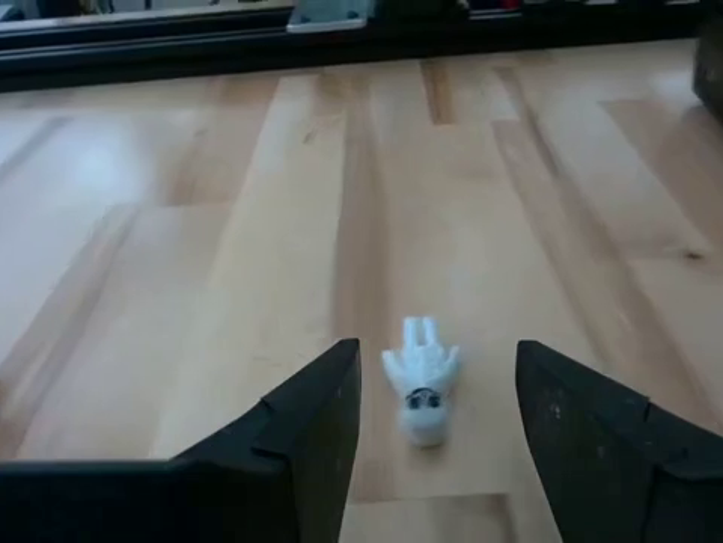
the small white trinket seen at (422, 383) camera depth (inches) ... 4.7
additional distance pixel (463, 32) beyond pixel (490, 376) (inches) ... 6.7
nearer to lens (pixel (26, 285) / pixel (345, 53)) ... pixel (26, 285)
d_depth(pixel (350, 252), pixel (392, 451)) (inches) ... 2.3
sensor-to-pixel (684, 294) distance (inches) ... 5.7
